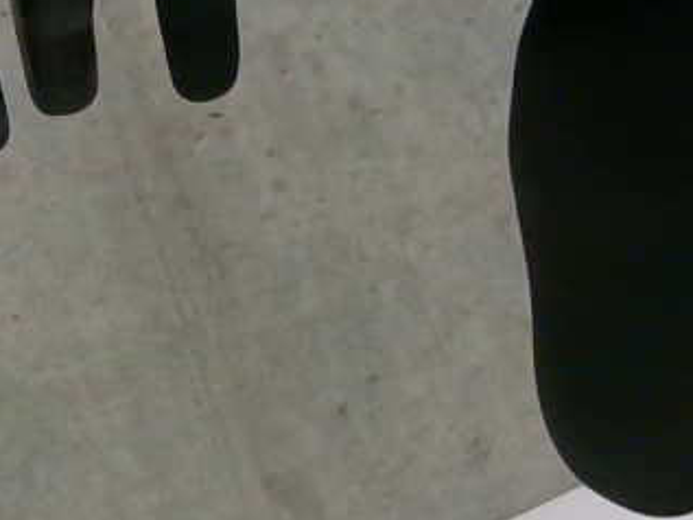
Out of the spot at column 141, row 261 and the spot at column 503, row 298, which one is the farther away? Reply in plain English.
The more distant is the spot at column 503, row 298.

quick q: the spot at column 477, row 239 under 1900 millimetres from the cam?
Yes.

How long would a straight line from the spot at column 141, row 261 to the spot at column 477, row 239 be? Answer in mm. Reply in plain English.
I'd say 314 millimetres.

depth of the spot at column 221, row 302
Answer in mm. Reply in plain English.
Close to 712 millimetres.

How long would a straight line from the spot at column 429, row 453 to the spot at column 221, row 302 be? Answer in mm. Reply in plain English.
Roughly 232 millimetres in a straight line.

